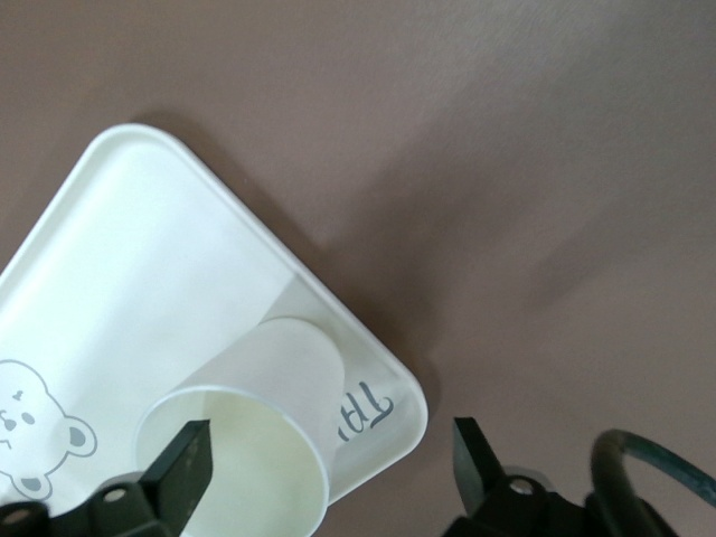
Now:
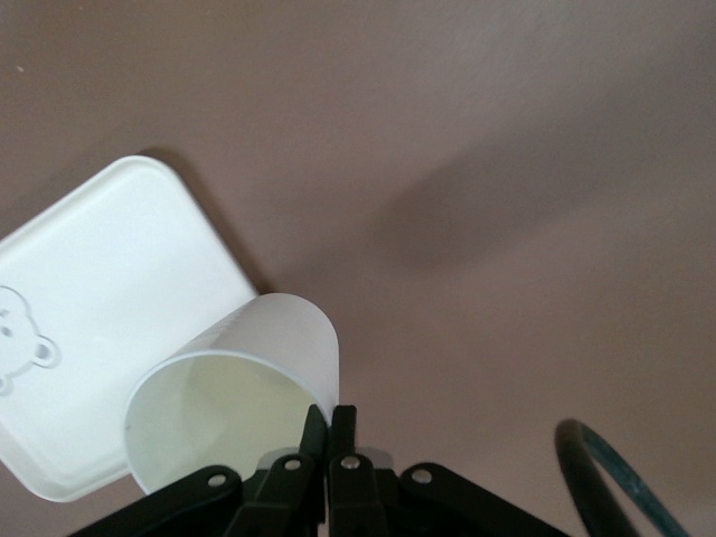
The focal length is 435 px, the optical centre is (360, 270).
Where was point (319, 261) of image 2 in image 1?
[425, 226]
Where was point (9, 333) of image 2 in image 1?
[31, 420]
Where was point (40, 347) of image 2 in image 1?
[72, 431]
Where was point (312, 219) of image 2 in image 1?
[402, 160]
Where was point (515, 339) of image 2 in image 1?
out of view
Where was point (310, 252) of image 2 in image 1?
[408, 214]
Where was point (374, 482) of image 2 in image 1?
on the gripper
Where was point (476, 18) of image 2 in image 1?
out of view
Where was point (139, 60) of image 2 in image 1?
out of view
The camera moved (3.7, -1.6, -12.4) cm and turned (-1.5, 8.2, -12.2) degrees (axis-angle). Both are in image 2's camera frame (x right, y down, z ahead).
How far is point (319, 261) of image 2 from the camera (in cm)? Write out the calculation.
Match in image 1: (425, 226)
Lens distortion: small
Without the rotation = (425, 226) rotated by (1.5, -8.2, 12.2) degrees = (372, 223)
Shift in x = 372 - 319 = 53 px
Pixels from centre = 372 - 360 = 12 px
Depth = (focal length * move right - pixels from centre * move ahead) / shift = (435 * 3.7 - 12 * (-12.4)) / 53 = (1609.5 - (-148.8)) / 53 = 1758.3 / 53 = 33.2 cm
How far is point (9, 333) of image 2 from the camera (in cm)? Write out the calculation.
Match in image 1: (31, 420)
Lens distortion: small
Without the rotation = (31, 420) rotated by (1.5, -8.2, 12.2) degrees = (-104, 338)
Shift in x = -104 - 9 = -113 px
Pixels from centre = -104 - 360 = -464 px
Depth = (focal length * move right - pixels from centre * move ahead) / shift = (435 * 3.7 - (-464) * (-12.4)) / (-113) = (1609.5 - 5753.6) / (-113) = -4144.1 / (-113) = 36.7 cm
